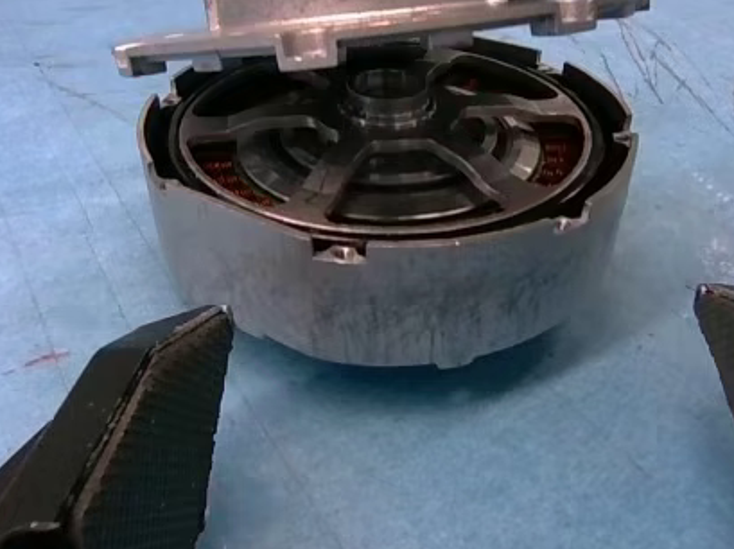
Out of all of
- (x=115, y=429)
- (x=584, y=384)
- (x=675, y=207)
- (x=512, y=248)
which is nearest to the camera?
(x=115, y=429)

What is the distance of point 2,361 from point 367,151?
0.08 meters

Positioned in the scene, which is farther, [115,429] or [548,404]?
[548,404]

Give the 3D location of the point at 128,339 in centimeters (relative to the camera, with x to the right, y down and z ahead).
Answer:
(-2.9, 0.8, 8.9)

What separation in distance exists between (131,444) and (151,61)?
0.06 meters

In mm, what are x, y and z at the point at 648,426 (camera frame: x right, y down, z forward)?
(49, 26, 123)

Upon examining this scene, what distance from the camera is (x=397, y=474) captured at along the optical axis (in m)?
0.12

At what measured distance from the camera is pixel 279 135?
0.14 m

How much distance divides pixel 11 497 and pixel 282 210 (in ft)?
0.20

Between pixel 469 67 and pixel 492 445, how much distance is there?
7.9 centimetres

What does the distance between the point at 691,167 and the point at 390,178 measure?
0.333 ft

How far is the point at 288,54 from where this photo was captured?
0.326 ft

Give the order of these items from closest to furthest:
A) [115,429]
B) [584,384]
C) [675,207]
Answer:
[115,429] → [584,384] → [675,207]

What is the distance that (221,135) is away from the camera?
133 millimetres

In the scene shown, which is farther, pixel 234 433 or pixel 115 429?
pixel 234 433

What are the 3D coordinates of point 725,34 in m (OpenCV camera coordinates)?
(0.134, -0.089, 0.252)

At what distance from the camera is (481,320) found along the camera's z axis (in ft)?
0.37

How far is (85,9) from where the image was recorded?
10.87 inches

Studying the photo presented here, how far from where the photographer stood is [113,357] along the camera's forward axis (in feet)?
0.27

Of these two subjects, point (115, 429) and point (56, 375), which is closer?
point (115, 429)

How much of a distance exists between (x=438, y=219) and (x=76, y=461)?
0.07 m

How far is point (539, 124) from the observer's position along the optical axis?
13.7 centimetres

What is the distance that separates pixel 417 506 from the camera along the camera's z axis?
0.11 meters
